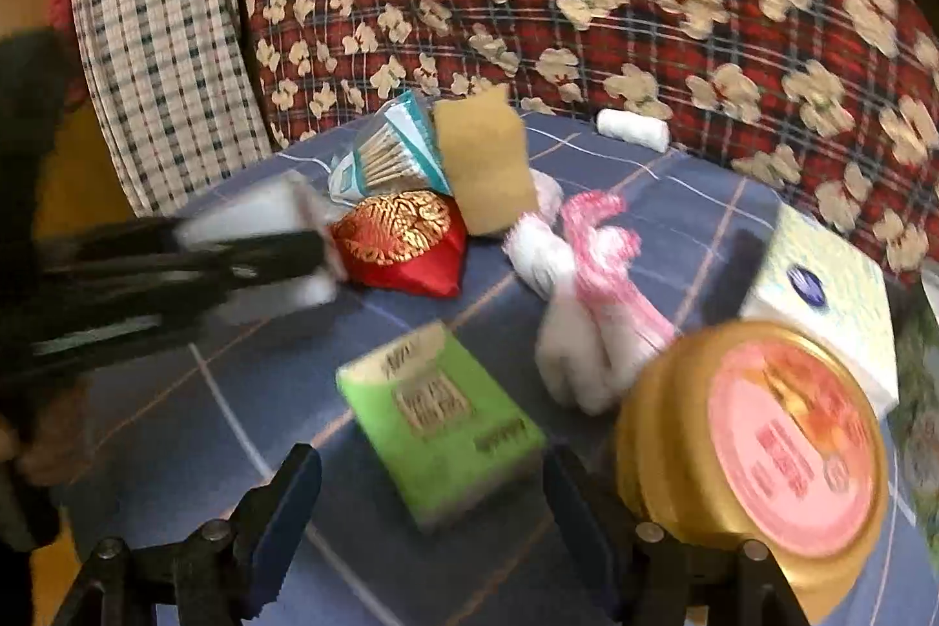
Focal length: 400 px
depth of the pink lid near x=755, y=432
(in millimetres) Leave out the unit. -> 82
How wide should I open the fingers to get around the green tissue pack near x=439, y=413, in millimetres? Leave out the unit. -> 48
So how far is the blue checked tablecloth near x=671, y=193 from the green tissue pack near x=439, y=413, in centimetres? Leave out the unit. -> 28.1
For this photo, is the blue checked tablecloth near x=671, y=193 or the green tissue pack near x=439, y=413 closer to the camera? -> green tissue pack
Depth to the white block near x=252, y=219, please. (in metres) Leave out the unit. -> 0.138
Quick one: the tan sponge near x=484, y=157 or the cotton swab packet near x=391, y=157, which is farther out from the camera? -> cotton swab packet
